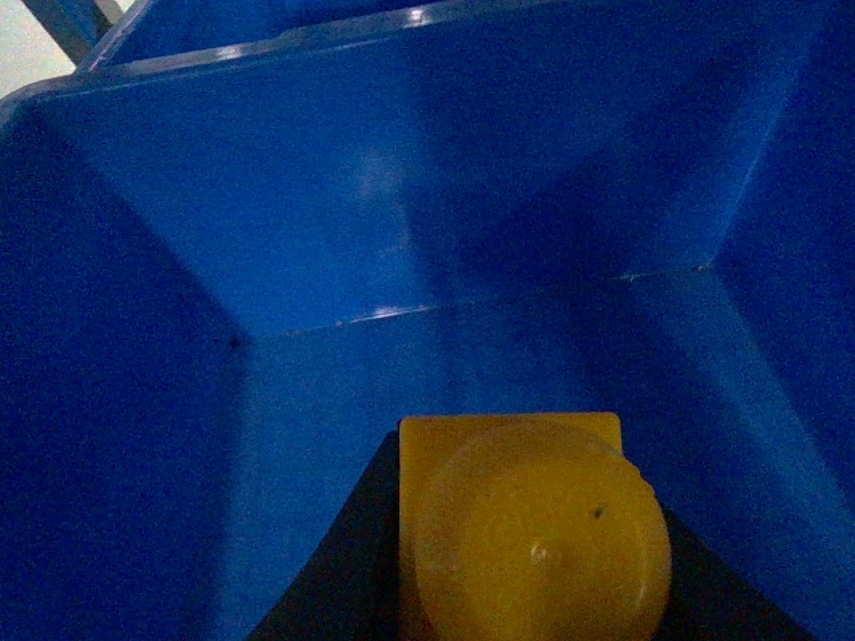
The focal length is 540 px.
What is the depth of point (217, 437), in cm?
30.5
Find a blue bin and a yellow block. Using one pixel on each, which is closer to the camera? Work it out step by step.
Blue bin: at (291, 243), depth ~ 29.0 cm
Yellow block: at (536, 534), depth ~ 6.3 cm
Compare the depths: 6.3 < 29.0
Closer to the camera: yellow block
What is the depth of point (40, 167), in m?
0.221
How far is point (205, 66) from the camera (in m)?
0.218
